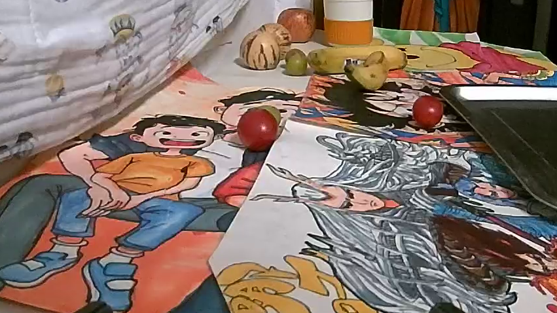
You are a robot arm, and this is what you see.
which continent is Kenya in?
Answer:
Kenya is in Africa.
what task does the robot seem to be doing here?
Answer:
It looks like a pick-and-place task with fruit scattered over a table covered in drawings, though no grasp is happening yet.
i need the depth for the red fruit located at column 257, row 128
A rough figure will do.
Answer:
0.35 m
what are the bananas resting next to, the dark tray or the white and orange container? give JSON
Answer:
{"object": "bananas", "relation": "next to", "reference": "white and orange container"}
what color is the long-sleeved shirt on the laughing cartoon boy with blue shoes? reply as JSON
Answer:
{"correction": "the shirt is short-sleeved, not long-sleeved", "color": "orange"}
